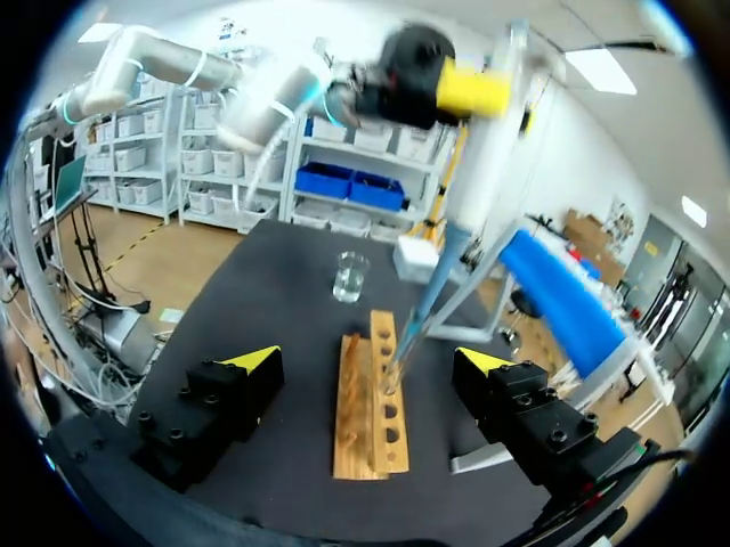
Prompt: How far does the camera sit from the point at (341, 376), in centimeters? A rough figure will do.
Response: 33

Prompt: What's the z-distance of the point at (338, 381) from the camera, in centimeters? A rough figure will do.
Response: 34

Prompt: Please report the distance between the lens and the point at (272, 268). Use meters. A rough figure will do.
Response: 0.53

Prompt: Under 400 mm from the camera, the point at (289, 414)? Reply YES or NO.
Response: YES

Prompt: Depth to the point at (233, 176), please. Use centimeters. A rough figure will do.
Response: 172

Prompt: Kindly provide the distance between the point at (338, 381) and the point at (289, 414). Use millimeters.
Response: 96

